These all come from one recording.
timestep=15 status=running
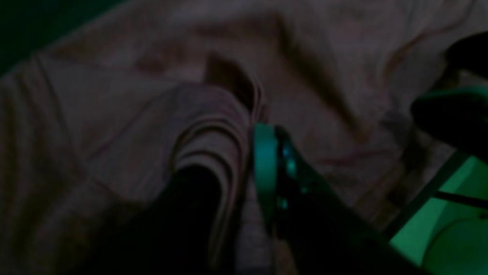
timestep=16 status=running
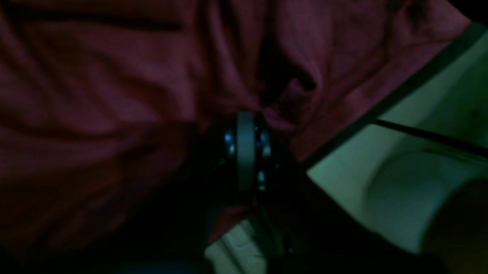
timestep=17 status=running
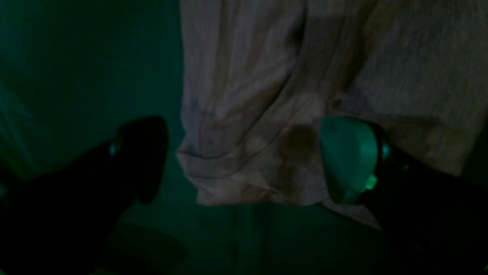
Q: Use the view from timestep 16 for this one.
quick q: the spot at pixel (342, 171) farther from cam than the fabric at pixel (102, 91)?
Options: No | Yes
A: Yes
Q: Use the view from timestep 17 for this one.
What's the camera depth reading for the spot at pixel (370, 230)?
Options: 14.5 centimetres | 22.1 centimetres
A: 22.1 centimetres
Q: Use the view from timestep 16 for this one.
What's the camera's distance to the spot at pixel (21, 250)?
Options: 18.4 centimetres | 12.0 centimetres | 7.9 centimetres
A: 12.0 centimetres
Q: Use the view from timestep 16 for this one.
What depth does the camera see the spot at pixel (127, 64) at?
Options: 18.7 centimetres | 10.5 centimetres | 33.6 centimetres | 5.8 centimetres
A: 10.5 centimetres
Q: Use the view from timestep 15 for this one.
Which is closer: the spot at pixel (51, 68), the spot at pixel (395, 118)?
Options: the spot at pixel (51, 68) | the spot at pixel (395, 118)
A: the spot at pixel (51, 68)
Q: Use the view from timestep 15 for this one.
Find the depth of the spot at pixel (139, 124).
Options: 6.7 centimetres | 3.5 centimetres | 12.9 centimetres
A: 12.9 centimetres
